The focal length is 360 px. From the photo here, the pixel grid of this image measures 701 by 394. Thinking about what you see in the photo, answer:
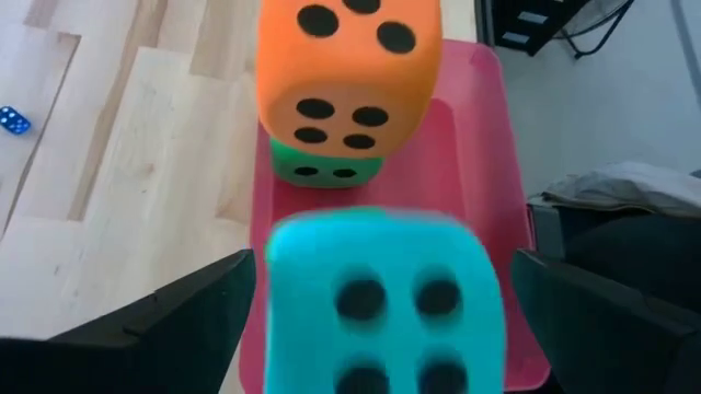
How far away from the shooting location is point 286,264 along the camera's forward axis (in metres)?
0.113

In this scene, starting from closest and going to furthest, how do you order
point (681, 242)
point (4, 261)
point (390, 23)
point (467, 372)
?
point (467, 372), point (390, 23), point (4, 261), point (681, 242)

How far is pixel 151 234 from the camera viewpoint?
0.254 m

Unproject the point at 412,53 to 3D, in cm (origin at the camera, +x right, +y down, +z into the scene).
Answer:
(2.4, -6.0, 14.5)

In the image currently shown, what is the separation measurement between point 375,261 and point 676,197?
0.675 meters

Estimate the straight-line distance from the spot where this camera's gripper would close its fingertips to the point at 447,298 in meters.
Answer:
0.025

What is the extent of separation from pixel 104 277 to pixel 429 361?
0.233 meters

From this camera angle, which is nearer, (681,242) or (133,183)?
(133,183)

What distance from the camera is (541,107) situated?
4.672ft

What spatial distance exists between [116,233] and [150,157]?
62mm

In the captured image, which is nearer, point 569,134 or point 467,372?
point 467,372

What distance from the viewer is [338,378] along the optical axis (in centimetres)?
10.4

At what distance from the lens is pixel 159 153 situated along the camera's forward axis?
0.273 metres

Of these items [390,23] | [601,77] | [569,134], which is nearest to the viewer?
[390,23]

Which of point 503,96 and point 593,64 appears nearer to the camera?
point 503,96

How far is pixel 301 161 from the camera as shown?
234 millimetres

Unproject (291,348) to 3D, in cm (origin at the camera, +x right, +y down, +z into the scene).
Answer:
(-1.8, 4.4, 10.5)

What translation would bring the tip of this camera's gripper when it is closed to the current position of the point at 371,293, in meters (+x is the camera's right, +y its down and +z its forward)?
(-0.004, 0.011, 0.003)

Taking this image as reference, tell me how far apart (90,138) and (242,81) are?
0.408ft

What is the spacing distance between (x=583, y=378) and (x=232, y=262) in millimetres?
89

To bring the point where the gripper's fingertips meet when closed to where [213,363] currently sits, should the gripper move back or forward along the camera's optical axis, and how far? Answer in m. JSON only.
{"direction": "back", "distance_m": 0.029}

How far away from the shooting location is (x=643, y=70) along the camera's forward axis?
163.2cm

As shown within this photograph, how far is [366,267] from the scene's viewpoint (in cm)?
11.5

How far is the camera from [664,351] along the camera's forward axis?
0.199 ft

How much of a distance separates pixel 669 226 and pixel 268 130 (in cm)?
64.0

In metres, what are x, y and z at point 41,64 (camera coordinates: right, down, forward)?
(-0.246, -0.107, 0.276)

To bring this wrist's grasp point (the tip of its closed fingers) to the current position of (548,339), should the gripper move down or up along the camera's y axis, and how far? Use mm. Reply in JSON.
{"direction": "down", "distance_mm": 17}
